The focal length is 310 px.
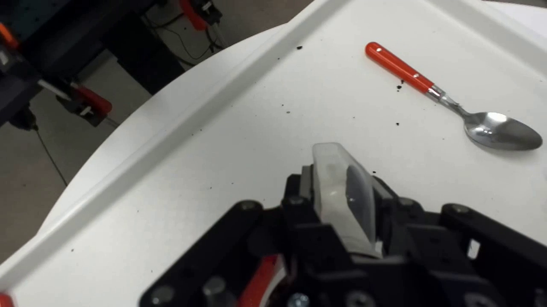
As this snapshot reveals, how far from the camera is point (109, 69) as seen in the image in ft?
4.635

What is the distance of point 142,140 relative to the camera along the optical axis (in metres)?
0.386

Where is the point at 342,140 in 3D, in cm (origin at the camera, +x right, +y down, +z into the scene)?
(7.5, -1.5, 34.0)

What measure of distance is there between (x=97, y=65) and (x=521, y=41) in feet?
5.106

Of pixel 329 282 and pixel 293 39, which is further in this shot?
pixel 293 39

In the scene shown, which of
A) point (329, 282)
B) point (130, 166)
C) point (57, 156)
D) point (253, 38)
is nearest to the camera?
point (329, 282)

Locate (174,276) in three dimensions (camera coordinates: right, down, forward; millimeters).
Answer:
(-27, 34, 86)

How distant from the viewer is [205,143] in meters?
0.366

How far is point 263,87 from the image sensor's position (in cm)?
37.3

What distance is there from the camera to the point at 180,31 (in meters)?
1.388

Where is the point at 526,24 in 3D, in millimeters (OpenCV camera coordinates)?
(276, -142, 342)

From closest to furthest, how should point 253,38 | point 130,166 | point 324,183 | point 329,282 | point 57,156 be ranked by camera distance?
point 329,282
point 324,183
point 130,166
point 253,38
point 57,156

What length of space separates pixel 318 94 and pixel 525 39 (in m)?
0.216

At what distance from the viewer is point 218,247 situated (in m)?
0.098

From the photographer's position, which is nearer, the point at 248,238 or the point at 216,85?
the point at 248,238

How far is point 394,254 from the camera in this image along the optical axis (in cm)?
12.6

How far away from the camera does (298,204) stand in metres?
0.127

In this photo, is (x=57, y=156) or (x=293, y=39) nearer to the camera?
(x=293, y=39)

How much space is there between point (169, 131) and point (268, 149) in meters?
0.113

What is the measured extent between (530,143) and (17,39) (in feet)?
1.743

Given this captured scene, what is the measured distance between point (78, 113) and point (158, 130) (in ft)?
0.308

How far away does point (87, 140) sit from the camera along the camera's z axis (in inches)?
52.81

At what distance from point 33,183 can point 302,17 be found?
4.798 feet
